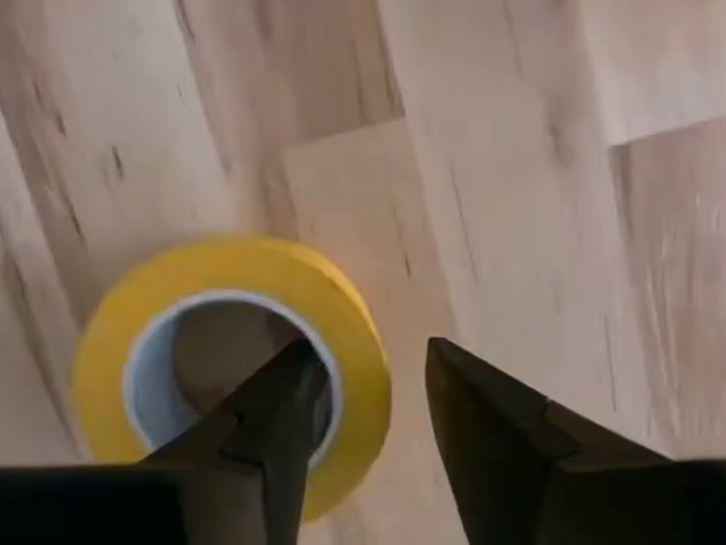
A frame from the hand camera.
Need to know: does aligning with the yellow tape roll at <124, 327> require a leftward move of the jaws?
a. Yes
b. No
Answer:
a
